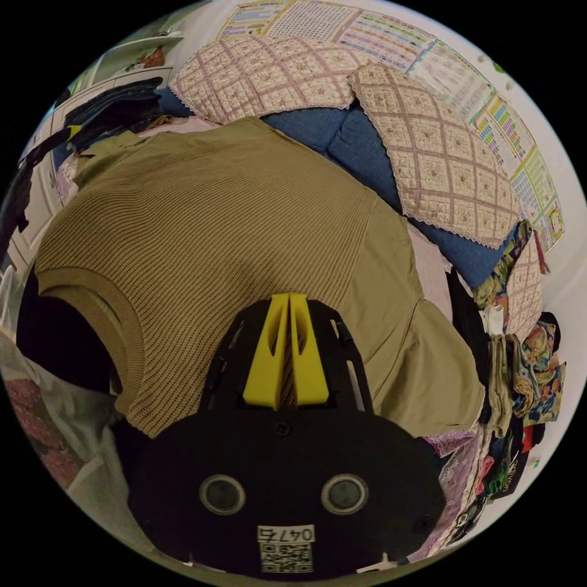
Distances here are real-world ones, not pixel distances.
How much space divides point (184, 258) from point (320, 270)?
0.642 feet

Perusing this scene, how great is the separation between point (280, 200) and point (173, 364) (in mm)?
324

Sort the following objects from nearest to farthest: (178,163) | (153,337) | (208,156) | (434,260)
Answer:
(153,337)
(178,163)
(208,156)
(434,260)

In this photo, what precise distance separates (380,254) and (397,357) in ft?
0.714

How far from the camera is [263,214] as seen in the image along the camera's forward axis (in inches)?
10.77

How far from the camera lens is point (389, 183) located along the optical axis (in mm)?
525

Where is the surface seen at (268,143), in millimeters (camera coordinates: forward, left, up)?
(449, 94, 533)

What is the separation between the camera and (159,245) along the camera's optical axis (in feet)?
0.613

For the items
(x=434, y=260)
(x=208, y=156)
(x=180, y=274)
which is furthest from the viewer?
(x=434, y=260)

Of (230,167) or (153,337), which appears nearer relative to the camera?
(153,337)

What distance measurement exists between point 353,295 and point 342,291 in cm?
2.2

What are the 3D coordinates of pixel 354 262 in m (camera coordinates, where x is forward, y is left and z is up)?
(0.298, -0.106, 0.065)

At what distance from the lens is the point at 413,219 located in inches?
23.38

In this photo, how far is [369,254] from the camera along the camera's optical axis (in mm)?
331

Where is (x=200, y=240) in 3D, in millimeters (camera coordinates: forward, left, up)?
(213, 135, 81)

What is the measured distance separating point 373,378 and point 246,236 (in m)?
0.288

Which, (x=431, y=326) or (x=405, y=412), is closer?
(x=405, y=412)

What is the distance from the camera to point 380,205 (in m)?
0.508

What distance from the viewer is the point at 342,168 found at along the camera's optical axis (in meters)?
0.575

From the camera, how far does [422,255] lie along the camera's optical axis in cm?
49.9

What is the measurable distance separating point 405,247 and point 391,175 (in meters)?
0.336

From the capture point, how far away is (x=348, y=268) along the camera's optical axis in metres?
0.285

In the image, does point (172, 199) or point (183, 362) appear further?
point (172, 199)
